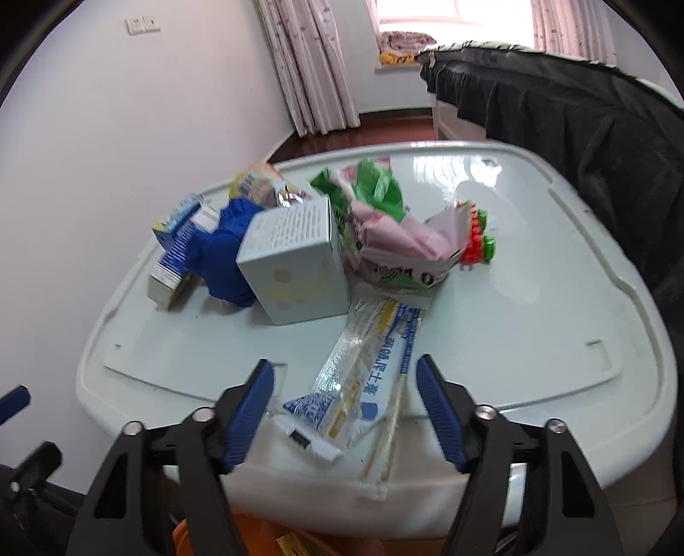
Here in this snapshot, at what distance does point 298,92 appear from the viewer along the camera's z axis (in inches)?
56.55

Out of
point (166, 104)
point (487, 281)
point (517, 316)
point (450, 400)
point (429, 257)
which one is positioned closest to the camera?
point (450, 400)

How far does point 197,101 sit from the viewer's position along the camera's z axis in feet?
2.249

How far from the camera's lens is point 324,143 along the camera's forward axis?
154.6 centimetres

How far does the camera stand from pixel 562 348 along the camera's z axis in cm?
12.4

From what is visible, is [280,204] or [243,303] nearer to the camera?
[243,303]

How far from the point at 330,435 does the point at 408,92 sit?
219.3 centimetres

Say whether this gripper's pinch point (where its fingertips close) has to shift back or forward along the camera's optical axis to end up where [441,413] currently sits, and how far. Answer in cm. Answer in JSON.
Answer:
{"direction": "back", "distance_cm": 4.8}

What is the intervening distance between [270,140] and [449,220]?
1573 mm

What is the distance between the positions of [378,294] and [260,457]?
12.6 centimetres

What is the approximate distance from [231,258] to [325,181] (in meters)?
0.118

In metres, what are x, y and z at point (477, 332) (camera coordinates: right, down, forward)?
(0.084, 0.022, 0.151)

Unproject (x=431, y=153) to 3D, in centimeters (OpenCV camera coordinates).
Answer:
(12.6, -20.9, 32.7)

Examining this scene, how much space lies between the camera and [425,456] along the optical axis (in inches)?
4.39

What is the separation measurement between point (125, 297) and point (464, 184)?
46.8 centimetres

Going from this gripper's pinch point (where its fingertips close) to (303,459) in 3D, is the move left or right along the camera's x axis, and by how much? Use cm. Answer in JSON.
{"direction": "left", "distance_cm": 2.4}

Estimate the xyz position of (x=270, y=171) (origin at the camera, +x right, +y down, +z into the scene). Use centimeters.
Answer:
(-8.1, -13.7, 25.5)

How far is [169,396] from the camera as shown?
0.542 feet

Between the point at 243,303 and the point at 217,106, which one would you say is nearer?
the point at 243,303

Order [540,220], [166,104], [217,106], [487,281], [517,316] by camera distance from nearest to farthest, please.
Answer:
[517,316] → [487,281] → [540,220] → [166,104] → [217,106]

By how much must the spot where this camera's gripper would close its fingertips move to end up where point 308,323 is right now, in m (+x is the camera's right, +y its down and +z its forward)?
(-0.027, -0.018, 0.055)

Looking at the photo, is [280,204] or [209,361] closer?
[209,361]

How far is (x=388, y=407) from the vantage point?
13.4cm

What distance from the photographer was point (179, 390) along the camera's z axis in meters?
0.166

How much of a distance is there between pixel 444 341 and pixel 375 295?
2.07 inches

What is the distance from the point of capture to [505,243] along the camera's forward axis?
19.3 centimetres

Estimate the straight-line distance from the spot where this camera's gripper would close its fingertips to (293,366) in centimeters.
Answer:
4.9
